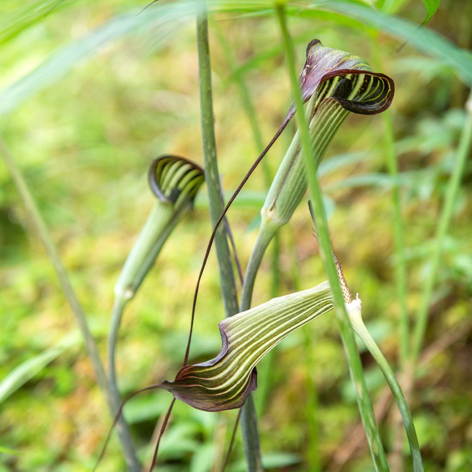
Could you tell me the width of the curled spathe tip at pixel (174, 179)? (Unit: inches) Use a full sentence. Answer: For the curled spathe tip at pixel (174, 179), the width is 1.4 in.
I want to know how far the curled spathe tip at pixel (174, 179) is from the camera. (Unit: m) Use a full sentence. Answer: The estimated depth of the curled spathe tip at pixel (174, 179) from the camera is 0.455 m.
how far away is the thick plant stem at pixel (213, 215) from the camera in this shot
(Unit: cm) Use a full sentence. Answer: The distance from the camera to the thick plant stem at pixel (213, 215) is 41.2 cm.
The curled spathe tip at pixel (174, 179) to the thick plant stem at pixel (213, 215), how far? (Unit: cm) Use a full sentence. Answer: The distance of the curled spathe tip at pixel (174, 179) from the thick plant stem at pixel (213, 215) is about 5.6 cm.
